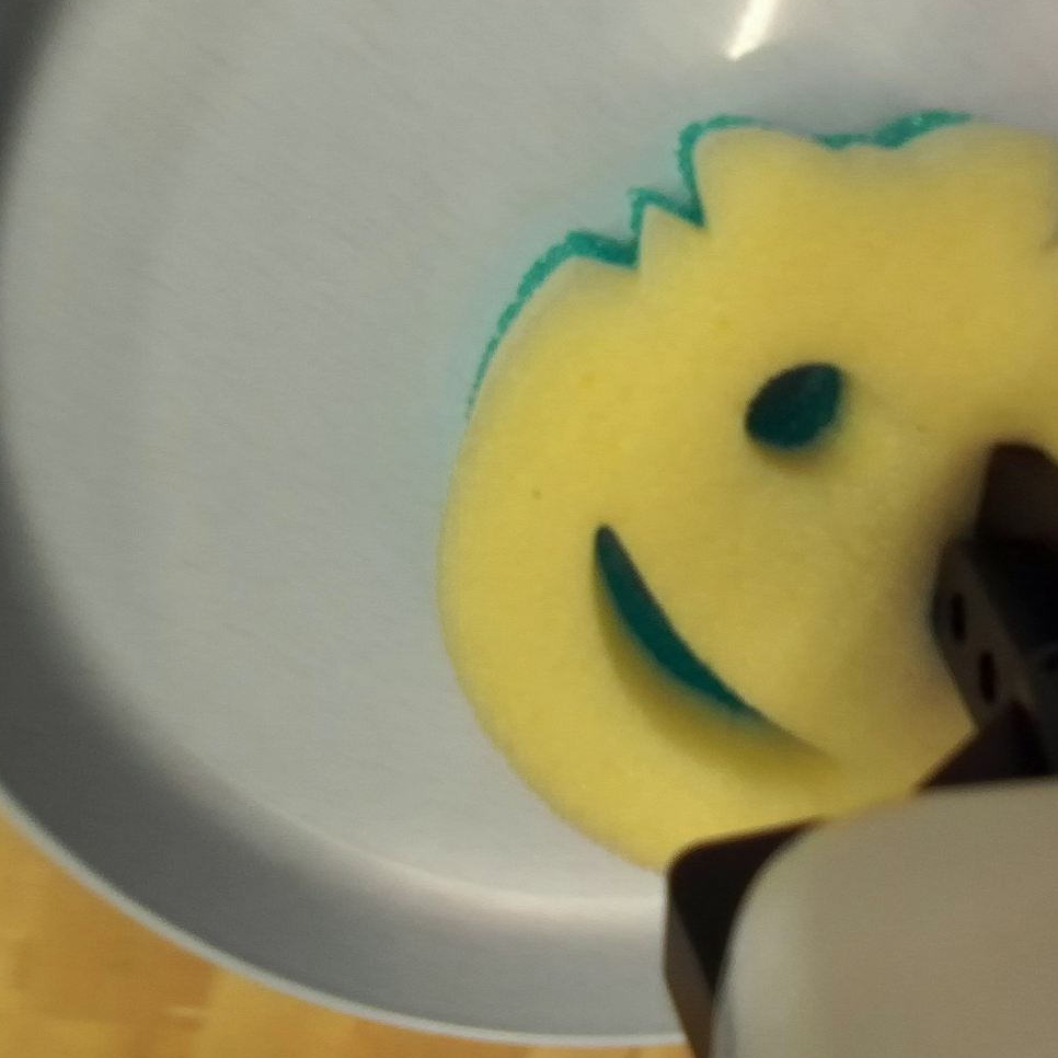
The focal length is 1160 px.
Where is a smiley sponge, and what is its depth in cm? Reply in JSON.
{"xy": [769, 367], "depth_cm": 13.9}
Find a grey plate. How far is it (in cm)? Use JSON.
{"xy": [184, 191], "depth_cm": 15.5}
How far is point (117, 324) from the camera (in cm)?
16.2
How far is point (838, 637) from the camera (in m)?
0.153
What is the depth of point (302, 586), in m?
0.188
